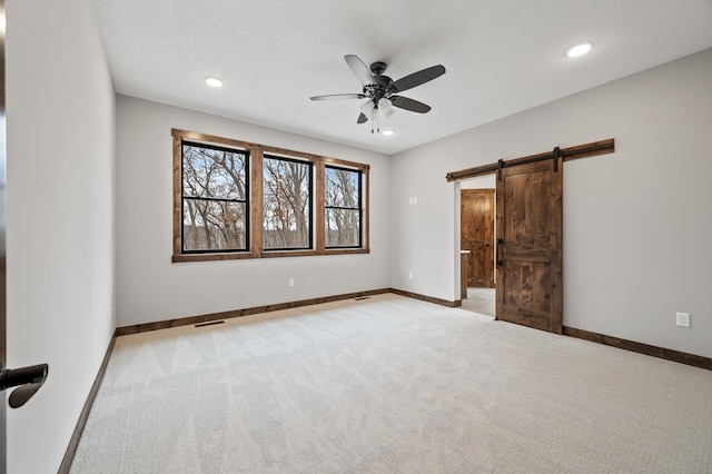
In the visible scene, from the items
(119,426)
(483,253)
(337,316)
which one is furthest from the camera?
(483,253)

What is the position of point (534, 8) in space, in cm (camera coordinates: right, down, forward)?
(127, -163, 224)

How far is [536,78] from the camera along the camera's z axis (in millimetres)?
3230

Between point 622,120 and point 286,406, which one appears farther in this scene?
point 622,120

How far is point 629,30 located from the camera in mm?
2469

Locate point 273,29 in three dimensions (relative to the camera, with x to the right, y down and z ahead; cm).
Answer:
(-65, -163, 247)

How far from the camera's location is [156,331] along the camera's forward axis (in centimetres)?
375

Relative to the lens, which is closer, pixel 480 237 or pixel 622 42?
pixel 622 42

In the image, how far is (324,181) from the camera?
5.32 m

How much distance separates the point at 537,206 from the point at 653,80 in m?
1.56

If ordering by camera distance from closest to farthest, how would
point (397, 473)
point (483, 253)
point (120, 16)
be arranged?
point (397, 473)
point (120, 16)
point (483, 253)

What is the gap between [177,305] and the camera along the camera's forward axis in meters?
3.94

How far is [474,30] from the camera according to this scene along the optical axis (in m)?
2.48

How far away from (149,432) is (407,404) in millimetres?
1609

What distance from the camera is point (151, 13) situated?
7.60ft

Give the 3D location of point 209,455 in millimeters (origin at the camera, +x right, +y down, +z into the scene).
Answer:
(-777, 1161, 1674)

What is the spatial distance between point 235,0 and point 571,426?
139 inches

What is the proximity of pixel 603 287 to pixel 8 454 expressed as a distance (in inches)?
176

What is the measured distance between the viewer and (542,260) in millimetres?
3885

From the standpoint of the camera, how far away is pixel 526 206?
4.04 metres

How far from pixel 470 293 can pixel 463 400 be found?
14.6 ft

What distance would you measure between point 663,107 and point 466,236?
4679 millimetres
